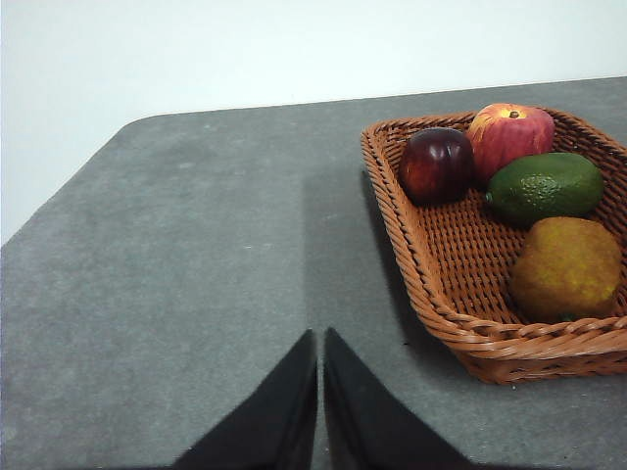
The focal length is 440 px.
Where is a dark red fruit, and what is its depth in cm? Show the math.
Location: (436, 164)
Endpoints: (436, 127), (436, 204)
Size in the image = 204 - 127 = 77 px
Actual size: about 6.3 cm
Depth = focal length * actual size / size in the image = 440 * 6.3 / 77 = 36.0 cm
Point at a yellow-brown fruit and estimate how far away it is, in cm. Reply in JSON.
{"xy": [567, 267], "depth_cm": 24.1}
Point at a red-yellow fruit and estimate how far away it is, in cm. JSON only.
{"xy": [509, 137], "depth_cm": 35.7}
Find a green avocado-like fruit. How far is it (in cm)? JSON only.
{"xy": [546, 187], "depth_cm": 31.8}
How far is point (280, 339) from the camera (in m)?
0.282
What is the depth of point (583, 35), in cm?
66.7
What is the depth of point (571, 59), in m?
0.685
